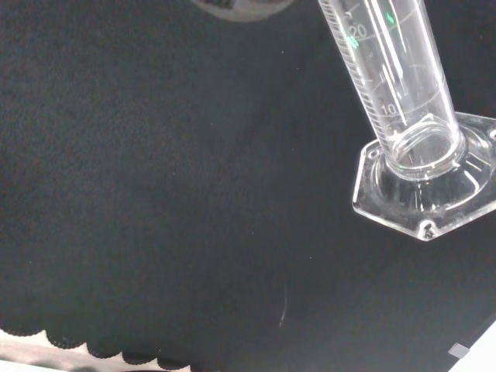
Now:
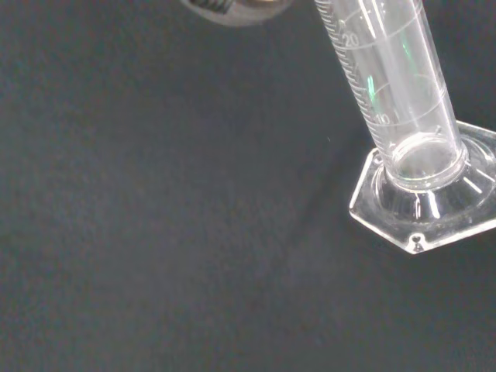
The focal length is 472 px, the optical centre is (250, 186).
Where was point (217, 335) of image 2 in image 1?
[164, 235]
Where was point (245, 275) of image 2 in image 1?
[193, 182]
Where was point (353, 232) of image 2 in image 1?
[295, 141]
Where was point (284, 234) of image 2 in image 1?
[232, 144]
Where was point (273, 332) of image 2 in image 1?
[216, 230]
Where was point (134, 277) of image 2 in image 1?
[82, 187]
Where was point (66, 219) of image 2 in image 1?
[5, 131]
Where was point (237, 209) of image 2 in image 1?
[188, 121]
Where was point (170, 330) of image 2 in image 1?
[119, 233]
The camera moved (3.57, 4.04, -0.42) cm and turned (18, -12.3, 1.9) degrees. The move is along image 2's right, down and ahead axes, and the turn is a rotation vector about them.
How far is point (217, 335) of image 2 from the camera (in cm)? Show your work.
In image 1: (164, 235)
Lens distortion: small
Corrected for the turn = (164, 235) rotated by (-18, 12.3, -1.9) degrees = (268, 395)
Shift in y = 395 - 335 = 60 px
Pixels from centre = 395 - 186 = 209 px
Depth = (focal length · move down - pixels from centre · move ahead) / shift = (472 · 4.04 - 209 · (-0.42)) / 60 = (1906.88 - (-87.78)) / 60 = 1994.66 / 60 = 33.2 cm
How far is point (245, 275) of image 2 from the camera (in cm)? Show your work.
In image 1: (193, 182)
Lens distortion: small
Corrected for the turn = (193, 182) rotated by (-18, 12.3, -1.9) degrees = (298, 336)
Shift in y = 336 - 275 = 61 px
Pixels from centre = 336 - 186 = 150 px
Depth = (focal length · move down - pixels from centre · move ahead) / shift = (472 · 4.04 - 150 · (-0.42)) / 61 = (1906.88 - (-63)) / 61 = 1969.88 / 61 = 32.3 cm
